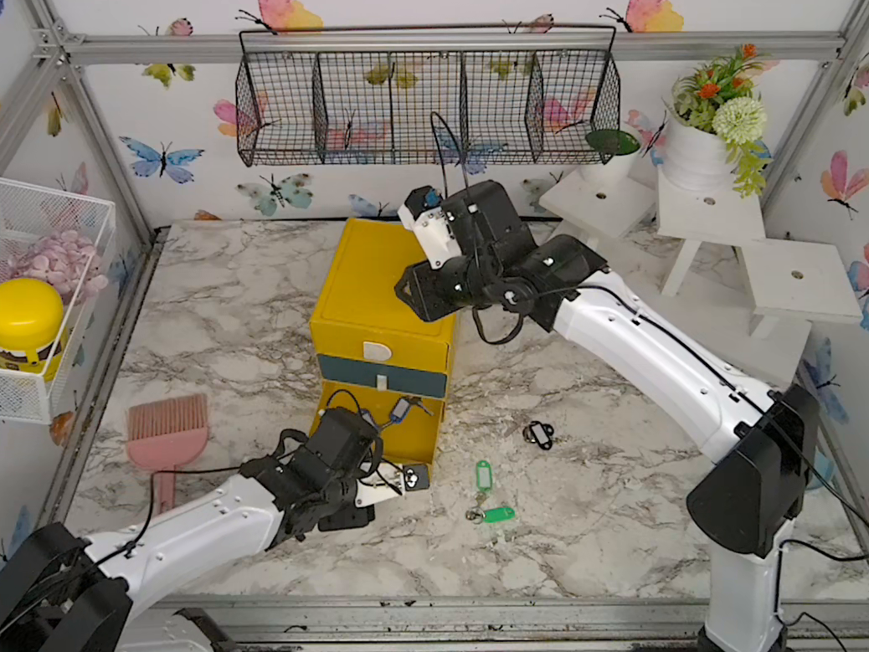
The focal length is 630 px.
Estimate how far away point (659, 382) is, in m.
0.52
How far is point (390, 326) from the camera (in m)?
0.82
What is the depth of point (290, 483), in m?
0.65
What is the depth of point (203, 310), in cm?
112.1
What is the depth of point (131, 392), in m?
1.02
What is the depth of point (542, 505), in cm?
89.6
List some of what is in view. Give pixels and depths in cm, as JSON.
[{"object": "black key ring bunch", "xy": [539, 433], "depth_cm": 96.3}, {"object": "green tag key bunch", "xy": [485, 471], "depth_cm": 92.8}, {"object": "yellow lidded jar", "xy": [23, 317], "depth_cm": 64.6}, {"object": "pink flower bunch", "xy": [64, 260], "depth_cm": 70.1}, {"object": "white tiered step shelf", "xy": [758, 300], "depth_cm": 92.9}, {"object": "white pot with flowers", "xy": [717, 136], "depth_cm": 86.3}]
